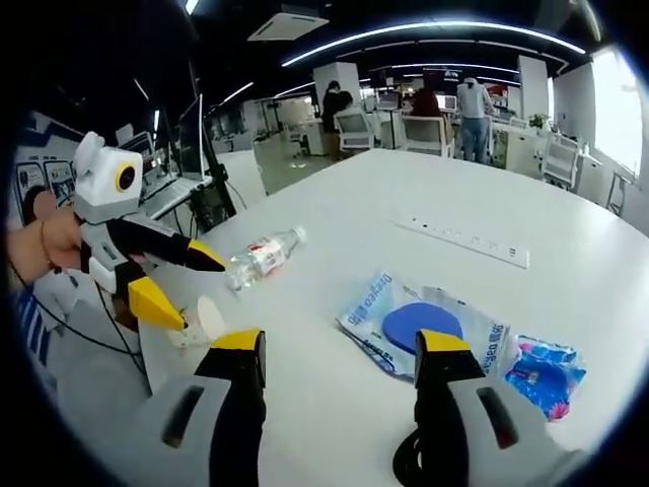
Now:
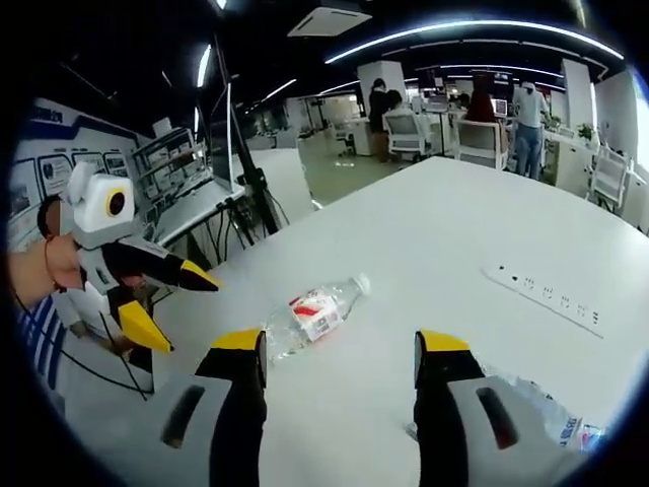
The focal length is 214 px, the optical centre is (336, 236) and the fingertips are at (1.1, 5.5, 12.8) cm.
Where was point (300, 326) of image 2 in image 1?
[255, 259]
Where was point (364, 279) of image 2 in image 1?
[300, 229]
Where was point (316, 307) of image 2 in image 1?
[266, 245]
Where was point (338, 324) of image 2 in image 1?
[283, 261]
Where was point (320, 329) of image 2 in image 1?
[270, 262]
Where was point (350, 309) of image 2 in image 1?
[291, 251]
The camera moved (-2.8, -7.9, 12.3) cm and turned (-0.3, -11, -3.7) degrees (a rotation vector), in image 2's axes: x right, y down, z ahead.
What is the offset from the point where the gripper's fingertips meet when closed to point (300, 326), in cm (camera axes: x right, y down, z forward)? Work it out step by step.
Match in image 1: (255, 259)
Lens distortion: small
Corrected for the turn = (255, 259) rotated by (0.3, 11, 3.7) degrees = (298, 253)
Shift in y = 253 - 326 = -73 px
Pixels from centre = 253 - 236 = 17 px
Depth = (focal length · move down - pixels from centre · move ahead) / shift = (214 · (-7.9) - 17 · 12.3) / (-73) = (-1690.6 - 209.1) / (-73) = -1899.7 / (-73) = 26.0 cm
Right of the camera ≈ -4.7 cm
Down from the camera ≈ 11.8 cm
From the fingertips = (right, down, depth) - fingertips = (-4.7, 11.8, 26.0) - (1.1, 5.5, 12.8) = (-5.8, 6.3, 13.2) cm
Between the fingers? no
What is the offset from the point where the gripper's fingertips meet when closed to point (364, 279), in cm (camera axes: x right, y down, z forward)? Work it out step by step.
Match in image 1: (300, 229)
Lens distortion: small
Corrected for the turn = (300, 229) rotated by (0.3, 11, 3.7) degrees = (342, 227)
Shift in y = 227 - 279 = -52 px
Pixels from centre = 227 - 236 = -9 px
Depth = (focal length · move down - pixels from centre · move ahead) / shift = (214 · (-7.9) - (-9) · 12.3) / (-52) = (-1690.6 - (-110.7)) / (-52) = -1579.9 / (-52) = 30.4 cm
Right of the camera ≈ 4.1 cm
Down from the camera ≈ 6.3 cm
From the fingertips = (right, down, depth) - fingertips = (4.1, 6.3, 30.4) - (1.1, 5.5, 12.8) = (3.0, 0.8, 17.6) cm
Between the fingers? no
